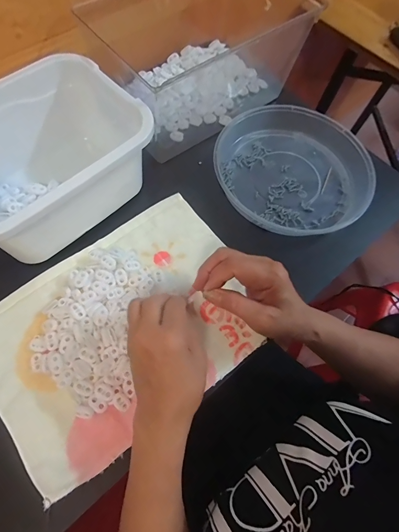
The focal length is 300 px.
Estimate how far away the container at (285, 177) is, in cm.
46.4
